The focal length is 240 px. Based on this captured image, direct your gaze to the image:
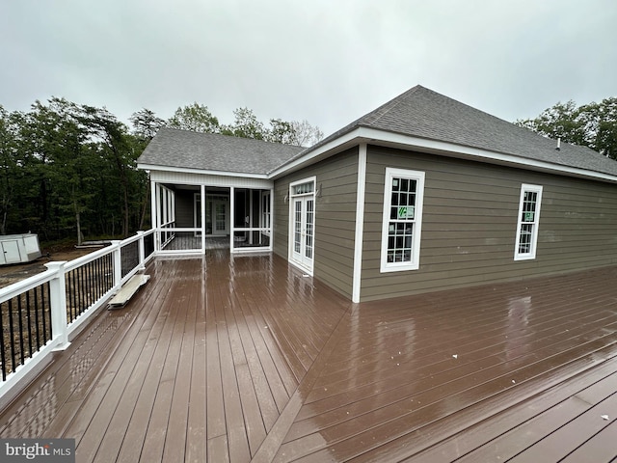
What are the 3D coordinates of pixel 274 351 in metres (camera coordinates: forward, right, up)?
(2.54, -0.36, -1.27)

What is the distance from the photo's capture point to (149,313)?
340 cm

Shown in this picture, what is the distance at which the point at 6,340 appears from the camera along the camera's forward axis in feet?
11.3

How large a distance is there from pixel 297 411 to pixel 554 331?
359 centimetres

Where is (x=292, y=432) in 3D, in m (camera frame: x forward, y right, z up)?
(1.56, -0.10, -1.30)

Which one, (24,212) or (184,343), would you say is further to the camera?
(24,212)

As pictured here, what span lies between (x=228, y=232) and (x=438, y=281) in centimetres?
1082

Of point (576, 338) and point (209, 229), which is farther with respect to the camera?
point (209, 229)

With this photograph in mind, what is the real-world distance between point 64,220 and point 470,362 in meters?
20.0

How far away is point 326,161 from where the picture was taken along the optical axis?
4.95m

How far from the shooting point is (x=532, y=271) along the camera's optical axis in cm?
577

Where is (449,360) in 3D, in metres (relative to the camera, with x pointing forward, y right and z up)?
(2.47, 1.45, -1.32)

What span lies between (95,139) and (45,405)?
1749cm

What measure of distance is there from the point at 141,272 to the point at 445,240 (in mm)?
6510

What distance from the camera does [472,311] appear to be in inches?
148

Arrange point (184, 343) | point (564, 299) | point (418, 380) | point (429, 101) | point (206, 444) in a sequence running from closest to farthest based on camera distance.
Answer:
point (206, 444)
point (418, 380)
point (184, 343)
point (564, 299)
point (429, 101)

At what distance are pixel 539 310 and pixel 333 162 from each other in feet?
13.9

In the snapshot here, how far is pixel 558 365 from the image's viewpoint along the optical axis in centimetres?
241

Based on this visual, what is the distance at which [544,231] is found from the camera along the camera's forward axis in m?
5.82

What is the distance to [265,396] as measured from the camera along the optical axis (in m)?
1.88

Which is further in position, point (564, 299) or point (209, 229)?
point (209, 229)

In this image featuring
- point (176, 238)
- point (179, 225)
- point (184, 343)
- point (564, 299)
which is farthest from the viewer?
point (179, 225)

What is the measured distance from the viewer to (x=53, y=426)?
5.08ft
